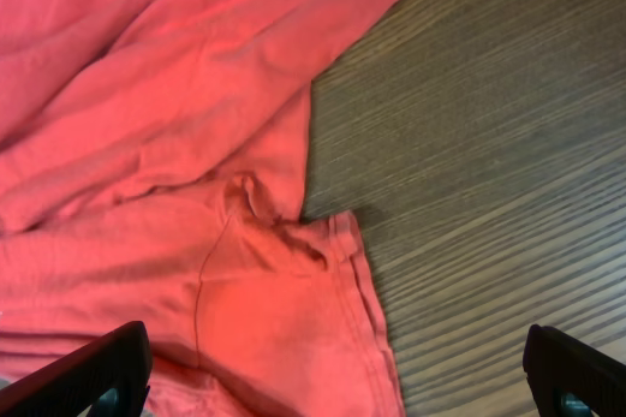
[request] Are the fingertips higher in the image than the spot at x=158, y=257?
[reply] no
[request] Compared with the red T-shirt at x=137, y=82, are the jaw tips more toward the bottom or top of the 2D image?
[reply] bottom
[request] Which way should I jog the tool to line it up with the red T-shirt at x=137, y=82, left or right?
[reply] left
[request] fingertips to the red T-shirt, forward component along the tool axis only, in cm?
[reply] 20.7
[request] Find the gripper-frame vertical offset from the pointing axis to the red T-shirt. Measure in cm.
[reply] 3.3 up
